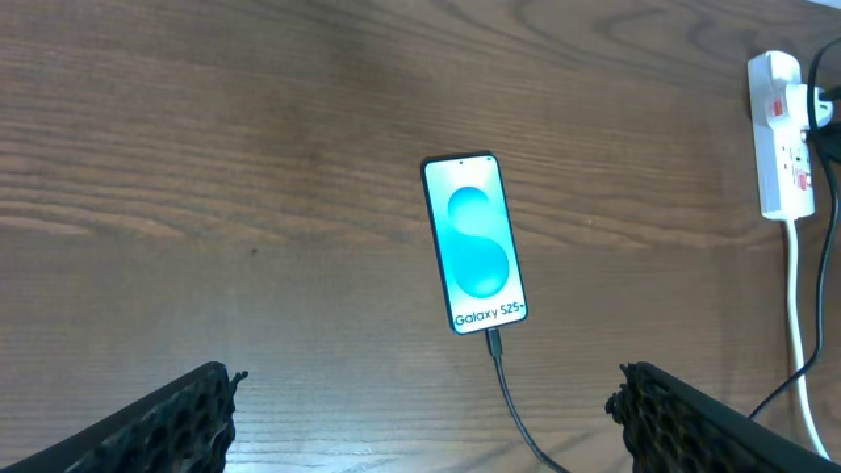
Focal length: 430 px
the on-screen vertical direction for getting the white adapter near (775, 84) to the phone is down
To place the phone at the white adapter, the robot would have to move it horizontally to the right in the image.
